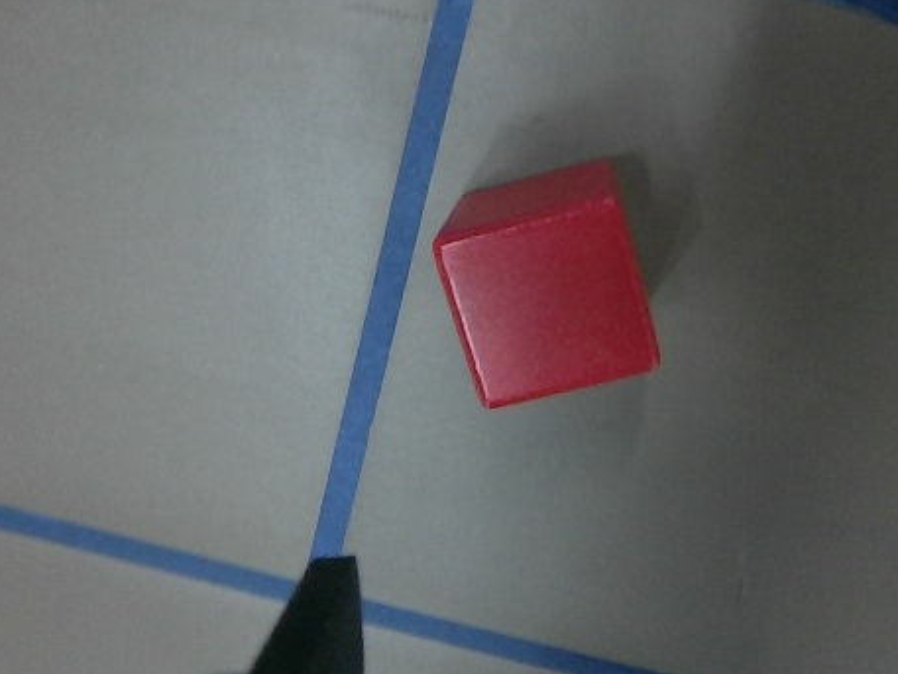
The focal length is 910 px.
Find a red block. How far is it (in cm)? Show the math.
Location: (535, 252)
Edge pixels: (452, 309), (635, 262)
Span in the image = √((635 - 452)² + (309 - 262)²) = 189 px
True span ≈ 4.8 cm
Distance from the camera = focal length × true span / span in the image = 910 × 4.8 / 189 = 23.1 cm
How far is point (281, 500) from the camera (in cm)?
30.4
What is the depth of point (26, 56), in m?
0.265
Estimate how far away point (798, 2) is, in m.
0.256
